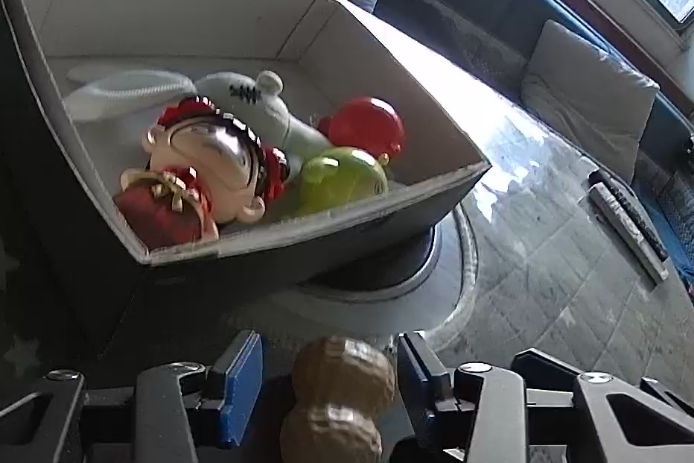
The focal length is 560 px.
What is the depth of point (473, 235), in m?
0.440
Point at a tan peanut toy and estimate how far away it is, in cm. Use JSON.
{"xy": [335, 410], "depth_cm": 21.5}
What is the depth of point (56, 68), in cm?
28.9
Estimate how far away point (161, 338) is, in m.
0.228
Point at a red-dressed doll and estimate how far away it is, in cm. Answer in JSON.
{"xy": [201, 171], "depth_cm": 24.4}
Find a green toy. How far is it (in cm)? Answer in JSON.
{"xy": [342, 179], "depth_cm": 28.9}
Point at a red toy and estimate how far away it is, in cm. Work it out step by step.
Location: (365, 127)
Opposite edges: (332, 115), (405, 137)
Size in the image = sqrt((405 - 332)**2 + (137 - 115)**2) = 76 px
Physical size ~ 4.8 cm
Distance from the camera = focal length * physical size / size in the image = 560 * 4.8 / 76 = 35.4 cm
